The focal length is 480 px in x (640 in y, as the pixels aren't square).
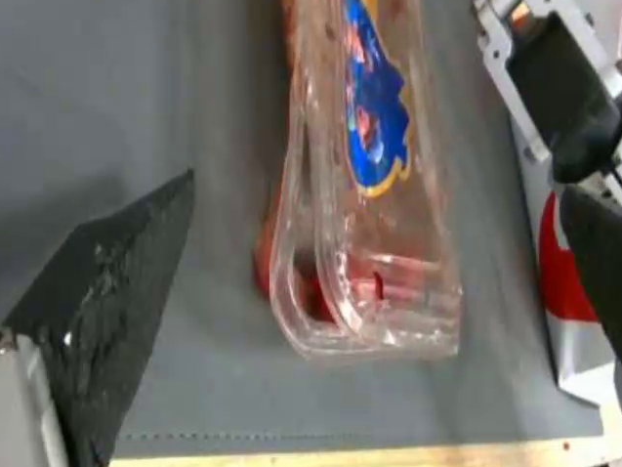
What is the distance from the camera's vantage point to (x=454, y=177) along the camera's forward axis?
30.9 cm

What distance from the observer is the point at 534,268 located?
0.407m

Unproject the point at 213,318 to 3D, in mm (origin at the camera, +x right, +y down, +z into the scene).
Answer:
(-28, 18, 143)

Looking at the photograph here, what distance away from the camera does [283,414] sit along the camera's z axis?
0.511 ft

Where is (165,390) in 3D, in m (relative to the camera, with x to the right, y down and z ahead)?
(-0.038, 0.030, 0.127)

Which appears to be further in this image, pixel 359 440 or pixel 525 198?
pixel 525 198

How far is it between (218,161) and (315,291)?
0.045 metres

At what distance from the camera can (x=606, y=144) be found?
0.183 metres

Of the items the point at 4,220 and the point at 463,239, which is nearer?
the point at 4,220

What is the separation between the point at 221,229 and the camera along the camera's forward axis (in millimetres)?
151

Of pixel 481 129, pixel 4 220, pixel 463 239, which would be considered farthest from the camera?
pixel 481 129

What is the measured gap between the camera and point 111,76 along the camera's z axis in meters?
0.133

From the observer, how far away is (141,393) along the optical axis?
0.402 ft

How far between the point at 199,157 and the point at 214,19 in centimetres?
4.3

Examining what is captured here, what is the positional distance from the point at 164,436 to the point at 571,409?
389 millimetres

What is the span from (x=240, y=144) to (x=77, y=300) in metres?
0.090

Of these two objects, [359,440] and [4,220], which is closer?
[4,220]

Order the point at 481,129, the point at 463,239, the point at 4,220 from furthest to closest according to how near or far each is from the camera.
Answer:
1. the point at 481,129
2. the point at 463,239
3. the point at 4,220

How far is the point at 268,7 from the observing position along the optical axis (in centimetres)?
19.4

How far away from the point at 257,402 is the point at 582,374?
0.328 metres

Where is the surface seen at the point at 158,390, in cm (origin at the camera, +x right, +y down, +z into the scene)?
(-3.9, 3.0, 12.6)

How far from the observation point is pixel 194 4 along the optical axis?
0.534ft

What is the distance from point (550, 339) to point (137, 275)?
38.1cm
